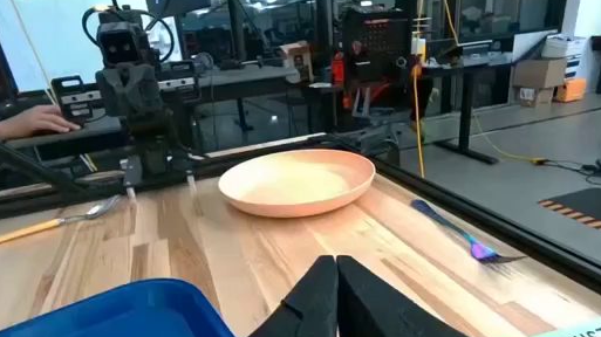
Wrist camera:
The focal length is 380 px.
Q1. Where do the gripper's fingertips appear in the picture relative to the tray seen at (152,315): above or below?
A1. above

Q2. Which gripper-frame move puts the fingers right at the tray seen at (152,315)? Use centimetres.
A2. left: 15.7, down: 17.5 and forward: 21.4

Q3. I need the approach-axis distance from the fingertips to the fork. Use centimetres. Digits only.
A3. 27.1

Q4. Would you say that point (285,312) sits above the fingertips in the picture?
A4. no

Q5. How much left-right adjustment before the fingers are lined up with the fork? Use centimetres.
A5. right: 18.7

